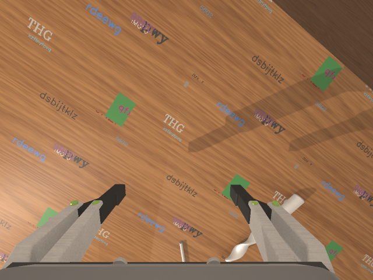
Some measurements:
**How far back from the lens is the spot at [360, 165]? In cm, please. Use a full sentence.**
The spot at [360, 165] sits 18.5 cm from the camera.

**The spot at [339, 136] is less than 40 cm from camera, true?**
Yes

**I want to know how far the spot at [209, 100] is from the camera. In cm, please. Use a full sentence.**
The spot at [209, 100] appears at a camera distance of 16.7 cm.

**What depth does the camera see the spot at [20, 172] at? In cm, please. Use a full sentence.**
The distance between the camera and the spot at [20, 172] comes out to 17.4 cm.

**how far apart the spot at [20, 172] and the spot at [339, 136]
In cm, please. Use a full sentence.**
The distance separating the spot at [20, 172] and the spot at [339, 136] is roughly 38.8 cm.

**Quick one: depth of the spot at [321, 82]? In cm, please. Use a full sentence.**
The camera is separated from the spot at [321, 82] by 16.8 cm.

